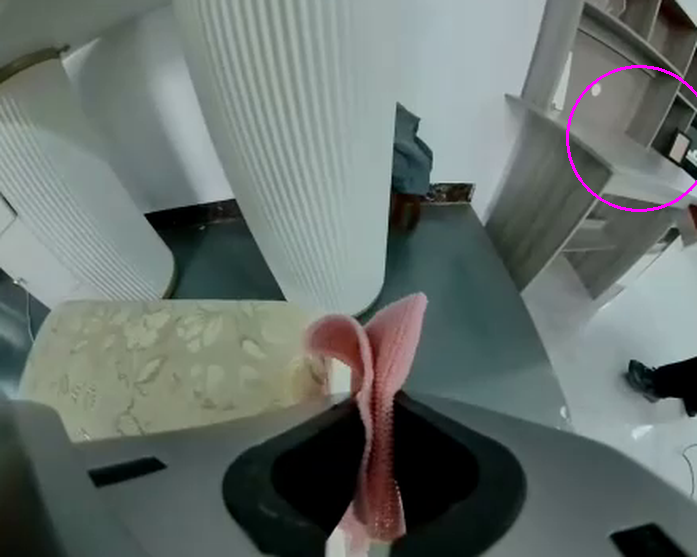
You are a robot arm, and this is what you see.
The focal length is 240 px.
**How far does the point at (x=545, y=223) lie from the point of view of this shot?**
0.575 m

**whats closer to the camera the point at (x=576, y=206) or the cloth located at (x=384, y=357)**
the cloth located at (x=384, y=357)

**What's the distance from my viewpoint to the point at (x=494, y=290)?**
0.643 m

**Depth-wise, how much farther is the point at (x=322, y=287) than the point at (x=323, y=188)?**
0.189 m

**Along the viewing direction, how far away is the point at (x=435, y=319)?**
0.606 m

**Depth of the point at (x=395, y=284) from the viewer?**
0.680 m

